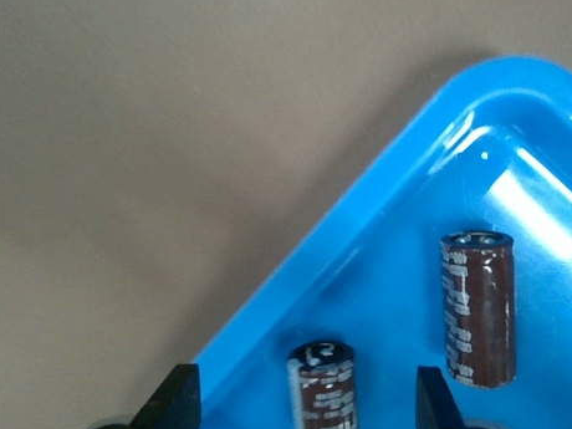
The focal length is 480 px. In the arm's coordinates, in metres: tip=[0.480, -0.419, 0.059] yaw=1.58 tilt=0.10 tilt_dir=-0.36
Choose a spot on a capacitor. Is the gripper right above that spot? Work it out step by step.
Capacitor: pixel (325, 401)
Going straight down, the gripper lands at: (317, 343)
Gap right in the image ≈ 0.004 m
Gap up in the image ≈ -0.019 m
Image right, in the arm's axes = (cos(yaw), sin(yaw)) = (cos(1.58), sin(1.58)) = (-0.009, 1.000)
Image up, in the arm's axes = (-sin(yaw), cos(yaw)) = (-1.000, -0.009)
Move = gap right × image right + gap up × image up = 0.004 × (-0.009, 1.000) + (-0.019) × (-1.000, -0.009) = (0.019, 0.004) m
New position = tip + move = (0.480, -0.419) + (0.019, 0.004) = (0.499, -0.415) m
Length of the move = √(0.019² + 0.004²) = 0.019 m
Lined up (within 0.02 m)? 0.019 < 0.02, so yes
